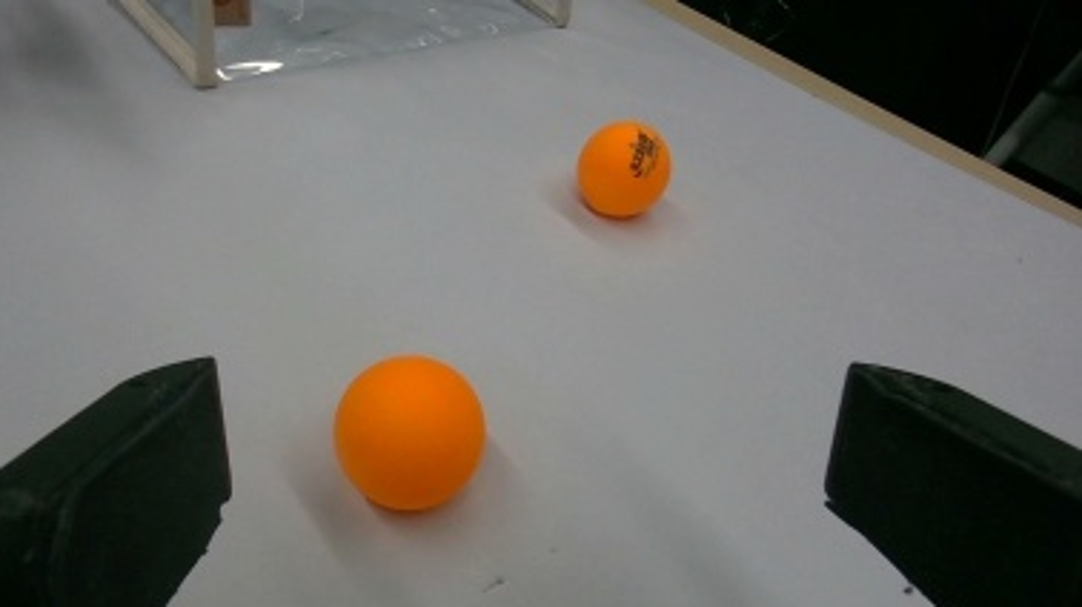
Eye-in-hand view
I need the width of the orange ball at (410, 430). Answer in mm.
37

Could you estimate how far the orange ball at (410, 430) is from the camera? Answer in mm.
148

